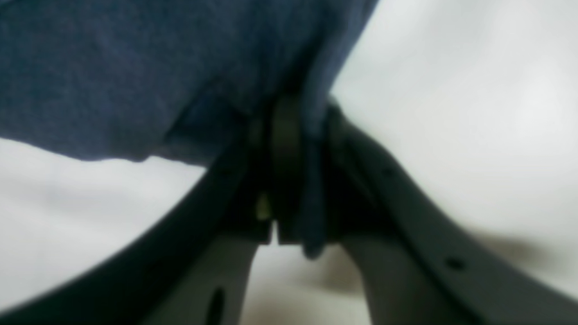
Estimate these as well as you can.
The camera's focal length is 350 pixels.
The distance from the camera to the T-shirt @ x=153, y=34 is 0.117 metres.
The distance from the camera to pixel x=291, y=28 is 0.104 metres.
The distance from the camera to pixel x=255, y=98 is 0.115 metres.
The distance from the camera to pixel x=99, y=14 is 0.119 metres.
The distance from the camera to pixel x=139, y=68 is 0.121 metres.
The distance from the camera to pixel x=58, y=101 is 0.140 metres.
